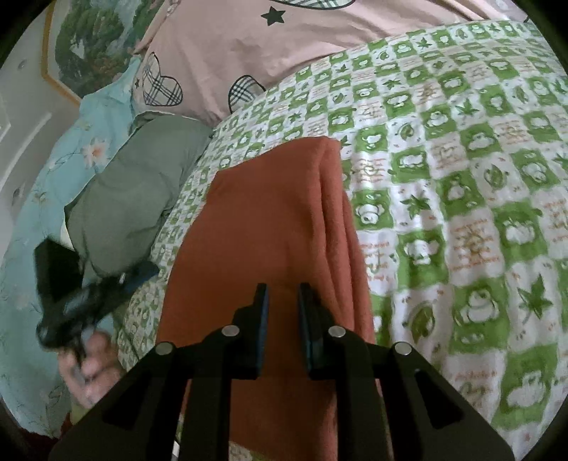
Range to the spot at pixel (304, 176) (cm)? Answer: Approximately 17 centimetres.
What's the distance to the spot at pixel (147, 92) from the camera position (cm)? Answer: Looks like 49 centimetres.
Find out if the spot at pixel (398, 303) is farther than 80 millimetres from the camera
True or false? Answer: true
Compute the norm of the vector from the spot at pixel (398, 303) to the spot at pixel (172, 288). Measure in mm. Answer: Around 227 millimetres, point to point.
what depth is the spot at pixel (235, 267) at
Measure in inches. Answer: 7 inches.
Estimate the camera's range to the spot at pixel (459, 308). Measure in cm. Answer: 9 centimetres.
